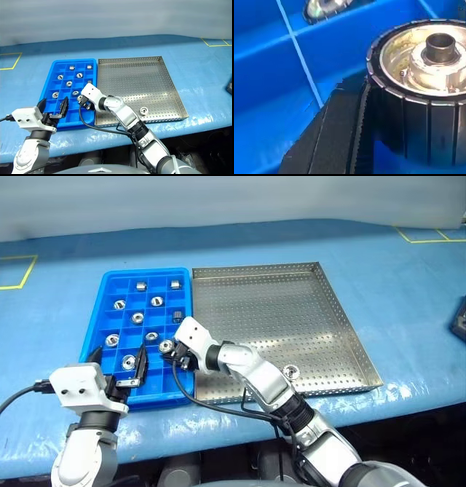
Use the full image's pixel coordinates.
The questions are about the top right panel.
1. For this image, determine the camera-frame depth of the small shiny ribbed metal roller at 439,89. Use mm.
80 mm.
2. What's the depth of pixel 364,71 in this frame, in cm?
9.5 cm.
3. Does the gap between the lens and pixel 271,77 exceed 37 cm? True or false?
False.
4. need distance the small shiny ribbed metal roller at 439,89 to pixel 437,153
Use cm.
1.5 cm.
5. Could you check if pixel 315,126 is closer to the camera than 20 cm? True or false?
True.
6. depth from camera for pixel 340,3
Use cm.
16.5 cm.
